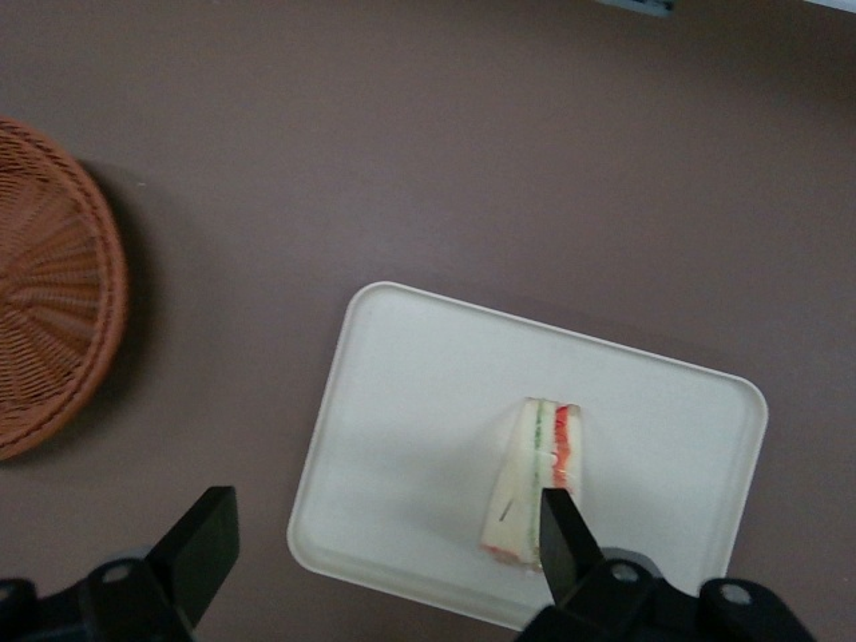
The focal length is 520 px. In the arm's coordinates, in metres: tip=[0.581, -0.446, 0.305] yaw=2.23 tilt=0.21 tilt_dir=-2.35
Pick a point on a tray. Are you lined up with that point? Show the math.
Tray: pixel (401, 401)
Going straight down, the gripper lands at: (426, 400)
Error right in the picture ≈ -0.023 m
Error up in the picture ≈ -0.001 m
Picture right, in the arm's axes = (cos(yaw), sin(yaw)) = (cos(2.23), sin(2.23)) = (-0.612, 0.790)
Picture up, in the arm's axes = (-sin(yaw), cos(yaw)) = (-0.790, -0.612)
Move = error right × picture right + error up × picture up = -0.023 × (-0.612, 0.790) + (-0.001) × (-0.790, -0.612) = (0.015, -0.018) m
New position = tip + move = (0.581, -0.446) + (0.015, -0.018) = (0.596, -0.464) m
Length of the move = √(0.015² + (-0.018)²) = 0.023 m
Lined up (within 0.02 m)? 0.023 ≥ 0.02, so no
